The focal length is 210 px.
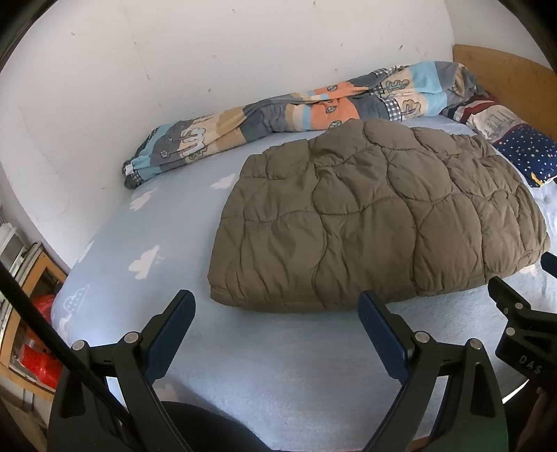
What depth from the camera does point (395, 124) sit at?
268 mm

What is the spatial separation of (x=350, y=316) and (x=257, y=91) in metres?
1.206

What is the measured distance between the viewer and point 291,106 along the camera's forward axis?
677 millimetres

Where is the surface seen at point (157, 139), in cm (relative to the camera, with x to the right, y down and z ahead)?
(-57.5, -44.9, 84.3)

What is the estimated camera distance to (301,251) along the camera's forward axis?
209mm

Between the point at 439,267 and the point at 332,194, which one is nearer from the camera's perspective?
the point at 439,267

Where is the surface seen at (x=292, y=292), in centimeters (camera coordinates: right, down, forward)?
(1.5, 5.8, 20.1)

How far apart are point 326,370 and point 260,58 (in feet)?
4.239

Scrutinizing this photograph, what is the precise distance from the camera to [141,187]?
0.795 meters

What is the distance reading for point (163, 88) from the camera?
38.29 inches

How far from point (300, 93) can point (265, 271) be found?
0.842 meters

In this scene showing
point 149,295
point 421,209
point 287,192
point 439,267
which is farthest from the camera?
point 149,295

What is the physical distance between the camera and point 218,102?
106.0 centimetres

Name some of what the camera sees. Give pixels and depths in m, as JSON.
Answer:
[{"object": "large brown quilted garment", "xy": [376, 216], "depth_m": 0.196}, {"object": "light blue bed sheet", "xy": [167, 243], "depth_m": 0.425}]

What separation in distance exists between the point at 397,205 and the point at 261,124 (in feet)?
2.231

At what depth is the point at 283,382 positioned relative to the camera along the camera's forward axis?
187 millimetres

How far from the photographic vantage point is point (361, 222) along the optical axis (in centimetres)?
20.1

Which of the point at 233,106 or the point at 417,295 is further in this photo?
the point at 233,106
